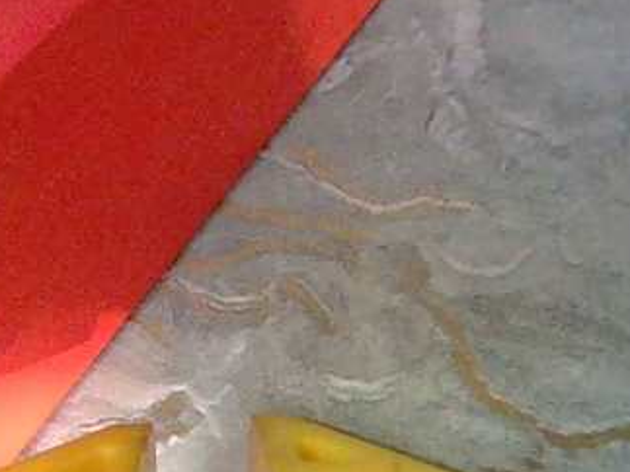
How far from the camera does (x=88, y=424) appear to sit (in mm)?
115

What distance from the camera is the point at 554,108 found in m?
0.075

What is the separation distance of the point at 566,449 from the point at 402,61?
42 millimetres

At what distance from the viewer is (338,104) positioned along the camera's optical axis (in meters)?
0.084

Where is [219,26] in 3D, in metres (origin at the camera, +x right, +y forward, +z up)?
(-0.011, 0.084, 0.024)

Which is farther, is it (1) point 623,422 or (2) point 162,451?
(2) point 162,451

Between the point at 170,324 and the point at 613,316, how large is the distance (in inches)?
2.12

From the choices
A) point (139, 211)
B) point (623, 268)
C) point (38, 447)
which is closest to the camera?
point (623, 268)

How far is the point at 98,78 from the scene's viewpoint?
0.092 metres

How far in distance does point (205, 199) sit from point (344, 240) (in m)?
0.018

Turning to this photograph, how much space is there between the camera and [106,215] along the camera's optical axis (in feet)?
0.319

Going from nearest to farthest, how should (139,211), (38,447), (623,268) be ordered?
1. (623,268)
2. (139,211)
3. (38,447)

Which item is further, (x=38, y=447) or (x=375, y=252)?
(x=38, y=447)

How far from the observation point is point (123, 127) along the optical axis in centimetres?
9.3

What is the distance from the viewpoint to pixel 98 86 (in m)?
0.092

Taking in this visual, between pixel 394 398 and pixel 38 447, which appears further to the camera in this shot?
pixel 38 447

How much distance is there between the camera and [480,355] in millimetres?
84

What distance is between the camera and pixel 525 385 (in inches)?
3.24

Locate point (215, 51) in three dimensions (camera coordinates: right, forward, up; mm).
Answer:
(-11, 85, 21)

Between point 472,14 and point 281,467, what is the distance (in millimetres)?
49

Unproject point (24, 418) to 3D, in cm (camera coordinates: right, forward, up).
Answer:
(-4.4, 11.4, -2.8)

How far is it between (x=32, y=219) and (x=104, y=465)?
39 millimetres

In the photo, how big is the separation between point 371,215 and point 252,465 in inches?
1.26
